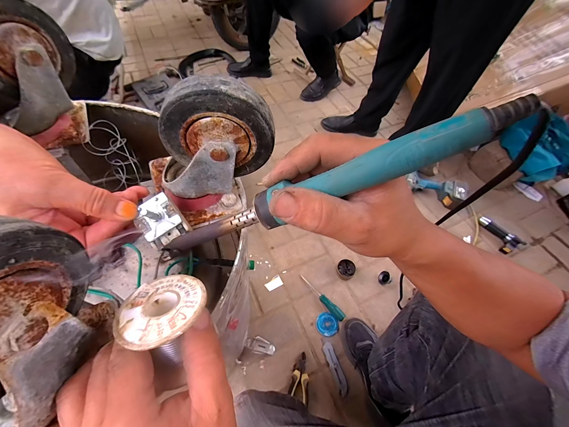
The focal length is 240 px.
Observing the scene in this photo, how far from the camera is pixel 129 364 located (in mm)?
138

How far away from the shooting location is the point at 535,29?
102.4cm

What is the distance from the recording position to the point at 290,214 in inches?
5.40

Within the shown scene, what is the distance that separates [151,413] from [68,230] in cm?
16.2

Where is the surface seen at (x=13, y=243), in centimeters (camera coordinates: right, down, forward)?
(-12.4, 1.4, 11.1)

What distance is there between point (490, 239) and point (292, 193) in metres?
1.14

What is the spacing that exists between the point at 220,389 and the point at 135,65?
186.0cm

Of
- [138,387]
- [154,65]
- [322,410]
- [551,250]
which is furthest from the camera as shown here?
[154,65]

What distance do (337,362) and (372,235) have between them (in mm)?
694

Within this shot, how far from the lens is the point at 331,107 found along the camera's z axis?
4.327 ft

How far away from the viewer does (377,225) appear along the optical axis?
14.9 centimetres

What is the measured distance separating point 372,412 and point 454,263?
0.65 m

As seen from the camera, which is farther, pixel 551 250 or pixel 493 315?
pixel 551 250

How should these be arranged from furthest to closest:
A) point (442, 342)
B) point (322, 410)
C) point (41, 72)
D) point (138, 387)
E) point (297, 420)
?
1. point (322, 410)
2. point (297, 420)
3. point (442, 342)
4. point (41, 72)
5. point (138, 387)

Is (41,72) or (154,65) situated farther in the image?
(154,65)

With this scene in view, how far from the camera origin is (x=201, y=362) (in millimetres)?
146

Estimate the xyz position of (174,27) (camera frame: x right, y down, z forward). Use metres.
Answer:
(-0.777, -1.318, 1.728)

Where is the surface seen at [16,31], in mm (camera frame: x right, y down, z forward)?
(-261, -177, 238)

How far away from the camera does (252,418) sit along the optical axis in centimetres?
43.6

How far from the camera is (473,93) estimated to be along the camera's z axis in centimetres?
112.9

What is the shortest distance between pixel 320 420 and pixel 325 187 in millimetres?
477

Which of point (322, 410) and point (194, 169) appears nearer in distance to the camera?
point (194, 169)

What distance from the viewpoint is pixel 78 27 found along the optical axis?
918 mm
